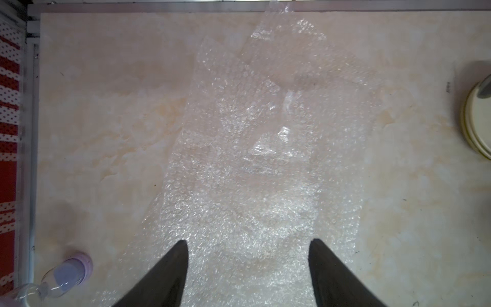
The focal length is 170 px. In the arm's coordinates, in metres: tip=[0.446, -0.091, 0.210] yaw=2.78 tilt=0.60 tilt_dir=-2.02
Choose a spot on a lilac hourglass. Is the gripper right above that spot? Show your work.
Lilac hourglass: at (66, 276)
Where the gripper would land: (240, 200)
Gap right in the picture: about -0.248 m
Gap up in the picture: about -0.095 m
Picture right, in the arm's axes = (cos(yaw), sin(yaw)) = (cos(2.78), sin(2.78)) = (-0.935, 0.354)
Picture up, in the arm's axes = (-sin(yaw), cos(yaw)) = (-0.354, -0.935)
Move = gap right * picture right + gap up * picture up = -0.248 * (-0.935, 0.354) + (-0.095) * (-0.354, -0.935) = (0.266, 0.001) m
Target = tip + move = (0.446, -0.091) + (0.266, 0.001) = (0.712, -0.090) m
Length of the move = sqrt(0.266^2 + 0.001^2) = 0.266 m
Lined up (within 0.02 m)? 0.266 >= 0.02, so no
